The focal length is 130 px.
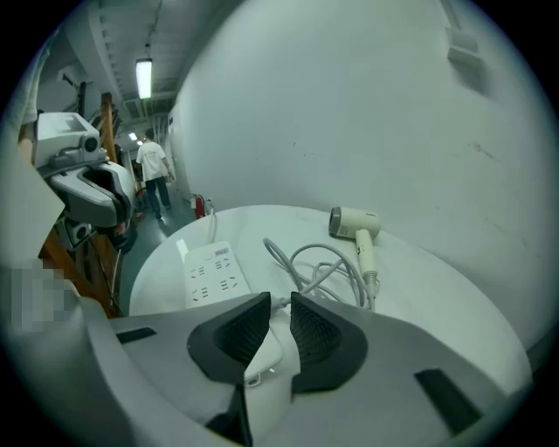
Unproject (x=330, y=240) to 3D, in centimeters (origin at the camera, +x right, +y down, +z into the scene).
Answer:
(11.9, 3.7, 29.7)

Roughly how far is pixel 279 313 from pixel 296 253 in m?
0.121

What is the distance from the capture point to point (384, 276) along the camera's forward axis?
0.203 metres

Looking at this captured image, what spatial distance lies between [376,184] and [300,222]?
246 millimetres

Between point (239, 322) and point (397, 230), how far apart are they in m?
0.434

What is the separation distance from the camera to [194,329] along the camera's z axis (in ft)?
0.149

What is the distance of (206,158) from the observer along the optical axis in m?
1.017

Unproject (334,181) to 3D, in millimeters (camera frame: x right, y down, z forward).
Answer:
(176, -143, 402)

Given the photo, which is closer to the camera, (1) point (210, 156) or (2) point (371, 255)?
(2) point (371, 255)

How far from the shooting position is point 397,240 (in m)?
0.290

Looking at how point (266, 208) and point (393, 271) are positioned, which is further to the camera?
point (266, 208)

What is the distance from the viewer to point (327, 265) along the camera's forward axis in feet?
0.773

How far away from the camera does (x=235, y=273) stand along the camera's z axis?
189 mm

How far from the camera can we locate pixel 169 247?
0.860ft

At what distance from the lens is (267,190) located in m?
0.631

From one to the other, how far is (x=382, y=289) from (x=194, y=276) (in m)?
0.314

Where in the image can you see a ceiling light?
(144, 79)
